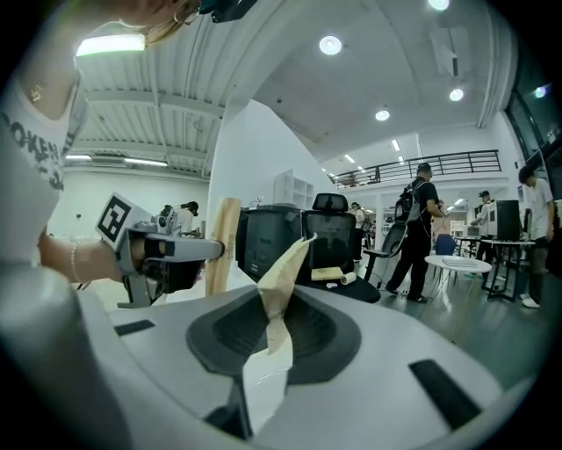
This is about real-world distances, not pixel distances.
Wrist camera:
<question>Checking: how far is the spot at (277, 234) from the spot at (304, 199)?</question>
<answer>Around 1.875 m, point to point.</answer>
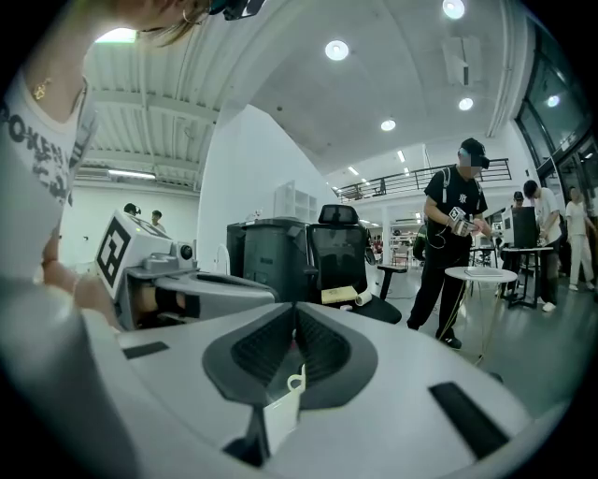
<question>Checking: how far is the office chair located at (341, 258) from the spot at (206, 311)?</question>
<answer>Around 1.113 m, point to point.</answer>
